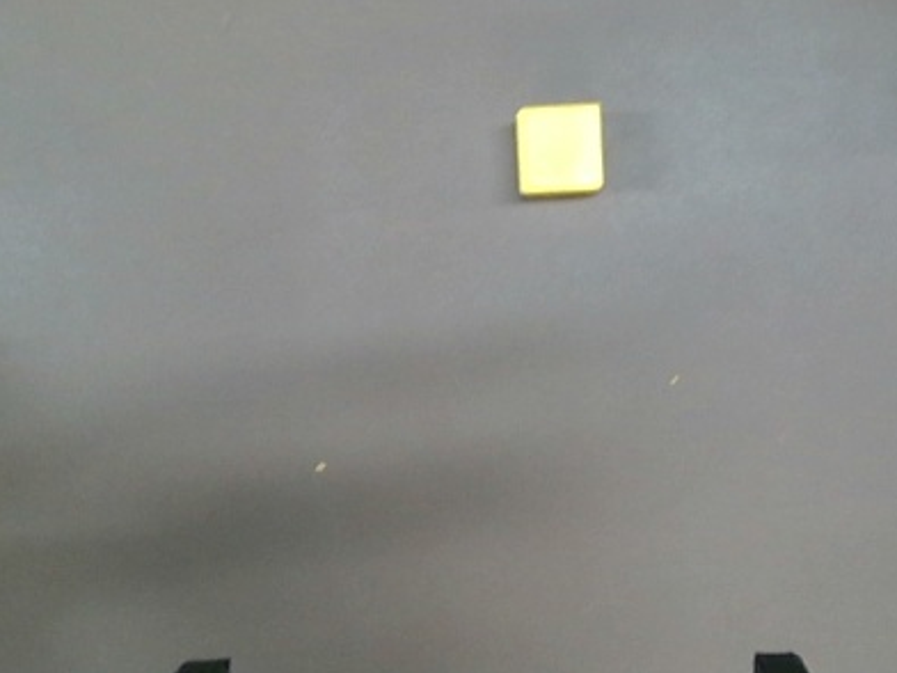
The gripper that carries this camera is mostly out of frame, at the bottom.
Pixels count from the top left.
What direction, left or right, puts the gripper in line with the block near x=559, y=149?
The block near x=559, y=149? right.
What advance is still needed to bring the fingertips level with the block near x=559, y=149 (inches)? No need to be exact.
15 inches.
